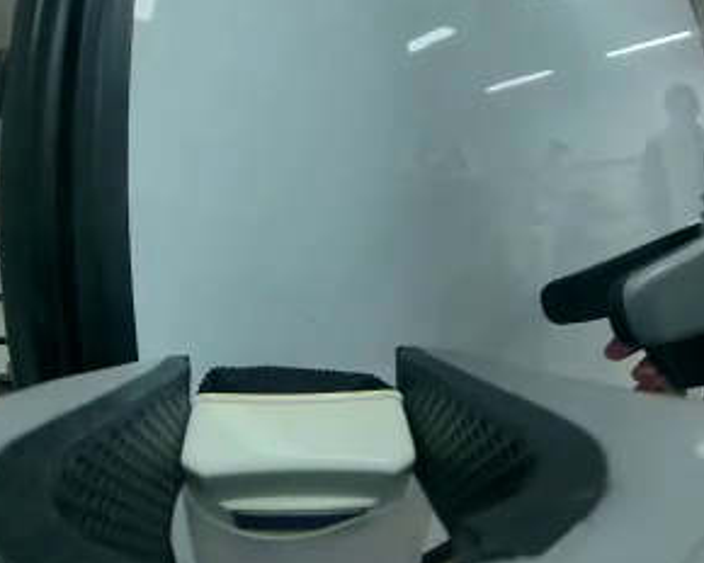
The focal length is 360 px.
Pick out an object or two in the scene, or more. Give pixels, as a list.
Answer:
- eraser [294, 525]

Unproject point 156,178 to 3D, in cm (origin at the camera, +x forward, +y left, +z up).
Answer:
(10.4, 6.3, 3.2)

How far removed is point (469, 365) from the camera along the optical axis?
0.087 meters

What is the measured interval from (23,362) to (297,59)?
5.60 inches

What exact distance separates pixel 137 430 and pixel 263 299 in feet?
0.229

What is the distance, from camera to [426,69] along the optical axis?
0.513 ft

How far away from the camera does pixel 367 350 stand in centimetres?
16.0

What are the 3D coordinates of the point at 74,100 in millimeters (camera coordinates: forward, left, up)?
(81, 84, 51)

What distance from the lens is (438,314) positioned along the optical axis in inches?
7.06

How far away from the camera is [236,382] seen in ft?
0.295

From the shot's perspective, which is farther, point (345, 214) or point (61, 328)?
point (345, 214)

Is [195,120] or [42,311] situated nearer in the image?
[42,311]

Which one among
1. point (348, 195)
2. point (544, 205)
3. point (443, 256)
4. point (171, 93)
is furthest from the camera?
point (544, 205)

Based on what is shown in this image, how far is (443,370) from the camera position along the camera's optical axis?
0.088 meters

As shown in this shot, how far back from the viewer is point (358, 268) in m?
0.151

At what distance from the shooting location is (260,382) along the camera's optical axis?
0.092 meters

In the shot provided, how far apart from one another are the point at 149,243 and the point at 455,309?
0.142 m

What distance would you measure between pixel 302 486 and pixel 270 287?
0.071 meters
